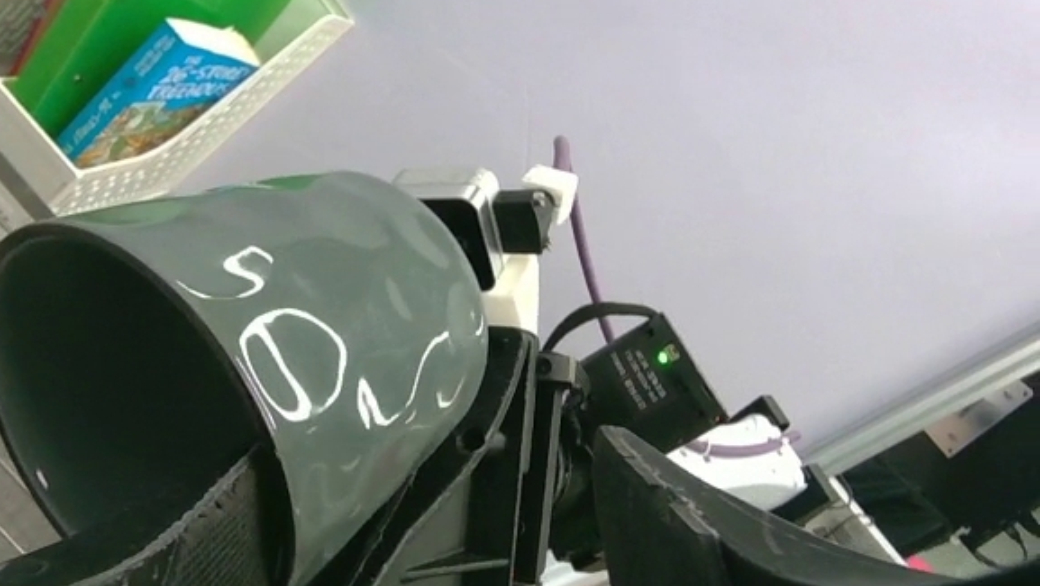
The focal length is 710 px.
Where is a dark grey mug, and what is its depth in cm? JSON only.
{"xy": [168, 336], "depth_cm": 15.7}
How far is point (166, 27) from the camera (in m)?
0.500
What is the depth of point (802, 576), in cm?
6.8
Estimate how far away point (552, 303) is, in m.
0.739
